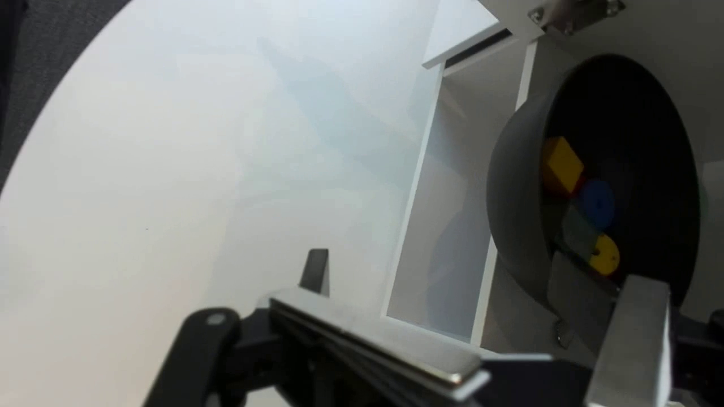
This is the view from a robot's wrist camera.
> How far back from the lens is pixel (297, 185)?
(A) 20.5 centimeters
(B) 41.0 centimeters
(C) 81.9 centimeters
(B) 41.0 centimeters
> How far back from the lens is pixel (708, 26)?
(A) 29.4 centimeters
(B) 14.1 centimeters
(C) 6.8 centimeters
(A) 29.4 centimeters
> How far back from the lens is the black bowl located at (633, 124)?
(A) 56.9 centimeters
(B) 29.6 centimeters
(B) 29.6 centimeters
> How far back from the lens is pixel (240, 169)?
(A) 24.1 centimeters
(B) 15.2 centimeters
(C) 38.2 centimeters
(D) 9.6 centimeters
(C) 38.2 centimeters
